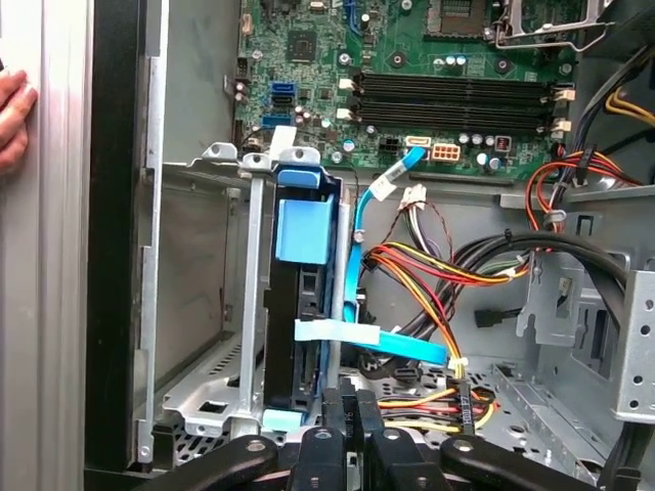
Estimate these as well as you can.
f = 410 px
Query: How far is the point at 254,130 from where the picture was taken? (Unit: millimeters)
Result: Around 303 millimeters.
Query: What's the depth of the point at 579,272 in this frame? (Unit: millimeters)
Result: Around 253 millimeters.
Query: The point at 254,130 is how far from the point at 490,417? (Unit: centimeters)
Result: Around 25.2 centimeters, point to point.
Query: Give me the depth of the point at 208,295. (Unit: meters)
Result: I'd estimate 0.290 meters.
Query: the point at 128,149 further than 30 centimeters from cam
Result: No
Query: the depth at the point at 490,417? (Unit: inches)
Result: About 9.4 inches from the camera.
